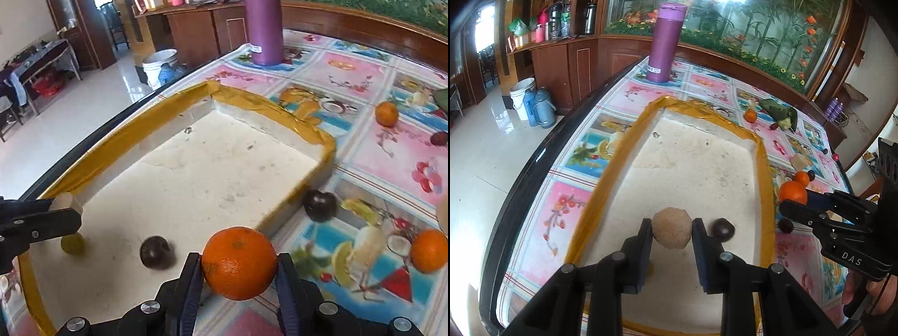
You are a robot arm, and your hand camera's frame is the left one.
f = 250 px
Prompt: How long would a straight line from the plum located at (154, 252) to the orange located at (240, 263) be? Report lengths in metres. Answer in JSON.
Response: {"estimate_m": 0.108}

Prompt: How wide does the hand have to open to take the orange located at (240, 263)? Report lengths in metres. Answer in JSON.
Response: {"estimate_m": 0.033}

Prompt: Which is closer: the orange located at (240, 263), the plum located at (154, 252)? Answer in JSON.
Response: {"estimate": "orange"}

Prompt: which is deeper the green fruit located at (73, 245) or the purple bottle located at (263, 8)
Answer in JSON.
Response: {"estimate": "purple bottle"}

